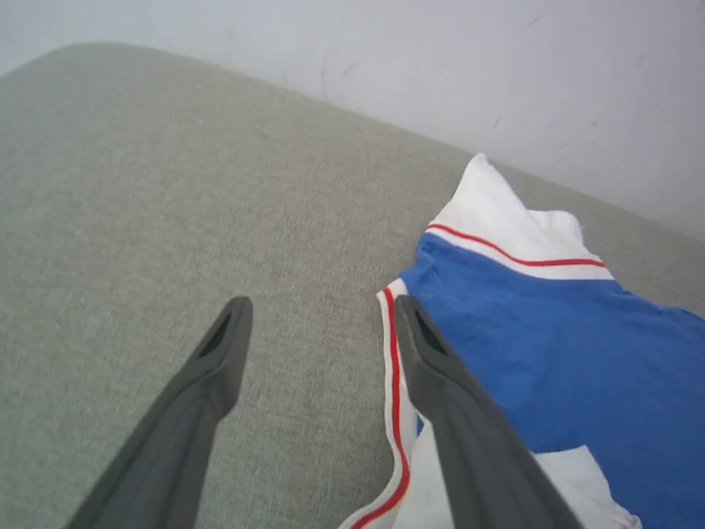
i need the depth for the spot at (557, 71)
Measure in m. Roughly is fine. -> 0.48
How far does the camera sit from the spot at (643, 239) (m)? Roughly is fine. -> 0.43
Where along the depth axis is the spot at (264, 283), counting from the camera (m)? Roughly is fine. -> 0.23
What's the as-the-crow-flies distance from the spot at (264, 283) to the spot at (609, 214) (m)? Roughly is fine. -> 0.43
how about the spot at (431, 296), is it farther than 0.5 m from the camera
Answer yes or no. -> No.
Please report the distance between the lens and the spot at (67, 171). Measure in m. Roughly is fine. -> 0.25
Please determine how far apart the spot at (557, 71) and the spot at (683, 407) are. Measure in m. Roughly is fine. -> 0.41
